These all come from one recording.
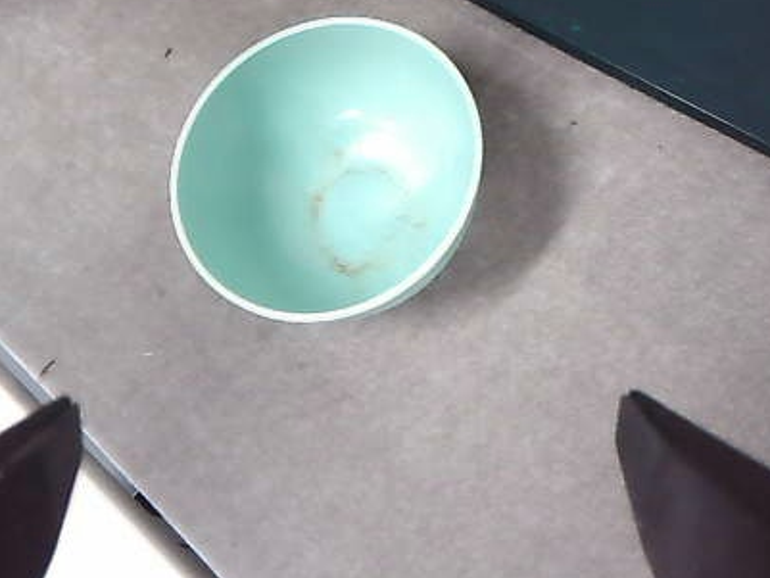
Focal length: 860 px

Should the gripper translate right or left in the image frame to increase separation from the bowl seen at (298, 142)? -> right
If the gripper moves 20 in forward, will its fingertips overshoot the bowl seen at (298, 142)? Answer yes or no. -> yes
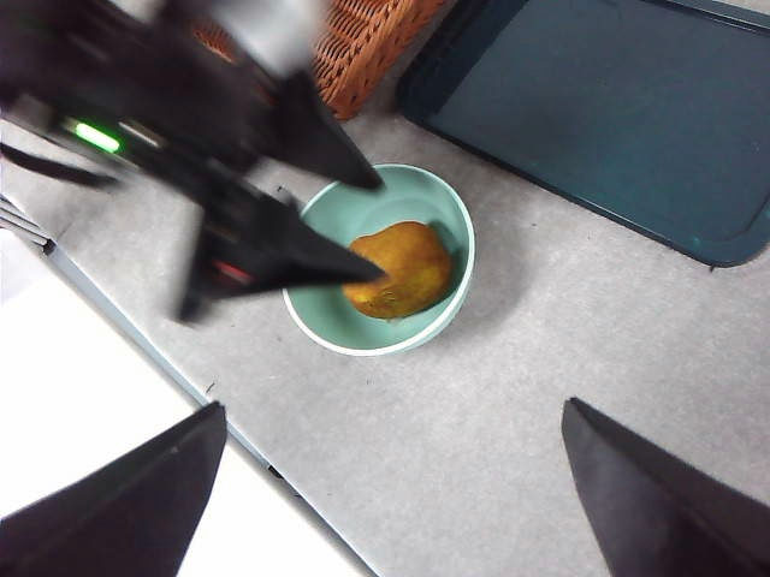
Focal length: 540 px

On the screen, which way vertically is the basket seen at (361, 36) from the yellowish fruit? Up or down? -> up
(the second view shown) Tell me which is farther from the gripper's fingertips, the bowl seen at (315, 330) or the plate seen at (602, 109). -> the plate
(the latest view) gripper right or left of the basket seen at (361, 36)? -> right
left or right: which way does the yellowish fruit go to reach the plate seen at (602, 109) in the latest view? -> right
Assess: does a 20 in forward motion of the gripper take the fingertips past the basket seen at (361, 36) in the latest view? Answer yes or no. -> yes
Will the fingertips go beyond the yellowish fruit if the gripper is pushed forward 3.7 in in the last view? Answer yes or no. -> no
